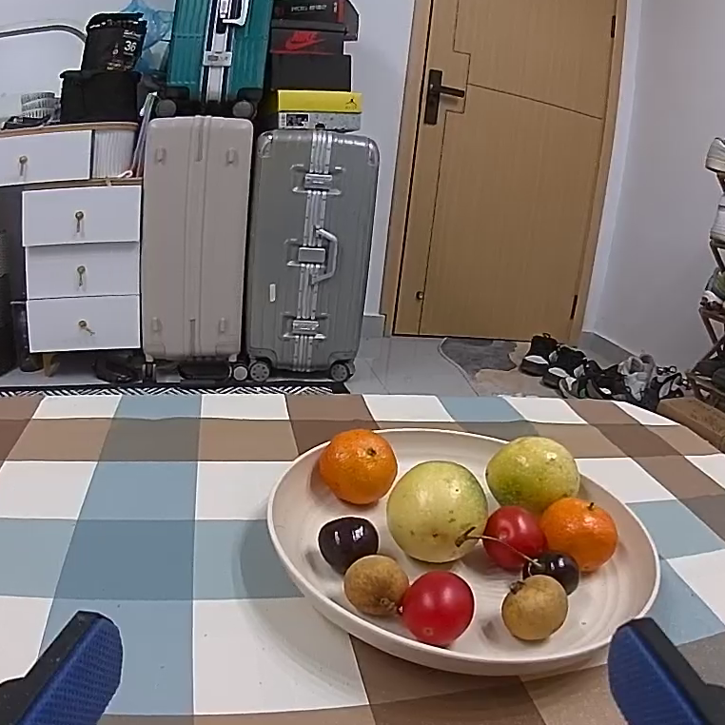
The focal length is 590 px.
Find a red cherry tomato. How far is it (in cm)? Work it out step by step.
Location: (440, 600)
Endpoints: (408, 589), (468, 625)
Size in the image = sqrt((468 - 408)^2 + (625 - 589)^2) = 70 px
Real size ≈ 3.7 cm
Distance = focal length * real size / size in the image = 590 * 3.7 / 70 = 31.2 cm
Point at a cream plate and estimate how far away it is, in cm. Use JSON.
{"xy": [619, 592], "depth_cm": 34.1}
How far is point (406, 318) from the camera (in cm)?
287.2
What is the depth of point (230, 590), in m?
0.330
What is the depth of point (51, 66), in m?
1.721
